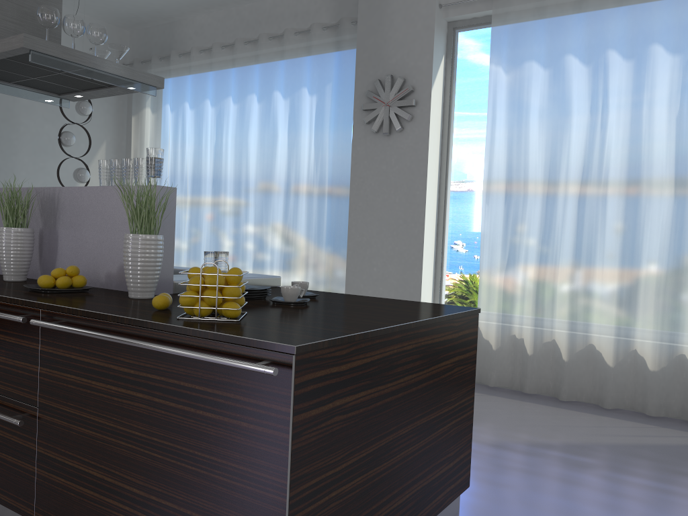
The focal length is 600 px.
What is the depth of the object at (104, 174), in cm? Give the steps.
Endpoints: (105, 159), (105, 185)
Real size ~ 11.9 cm
Size in pixels = 185 - 159 = 26 px
Distance from the camera = focal length * real size / size in pixels = 600 * 11.9 / 26 = 274.6 cm
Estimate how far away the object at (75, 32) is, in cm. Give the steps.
Endpoints: (65, 15), (73, 49)
Real size ~ 20.4 cm
Size in pixels = sqrt((73 - 65)**2 + (49 - 15)**2) = 35 px
Distance from the camera = focal length * real size / size in pixels = 600 * 20.4 / 35 = 349.7 cm
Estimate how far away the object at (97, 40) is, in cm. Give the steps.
Endpoints: (86, 28), (97, 55)
Real size ~ 17.3 cm
Size in pixels = sqrt((97 - 86)**2 + (55 - 28)**2) = 29 px
Distance from the camera = focal length * real size / size in pixels = 600 * 17.3 / 29 = 357.9 cm
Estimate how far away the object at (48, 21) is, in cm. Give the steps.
Endpoints: (37, 9), (48, 39)
Real size ~ 17.3 cm
Size in pixels = sqrt((48 - 37)**2 + (39 - 9)**2) = 32 px
Distance from the camera = focal length * real size / size in pixels = 600 * 17.3 / 32 = 324.4 cm
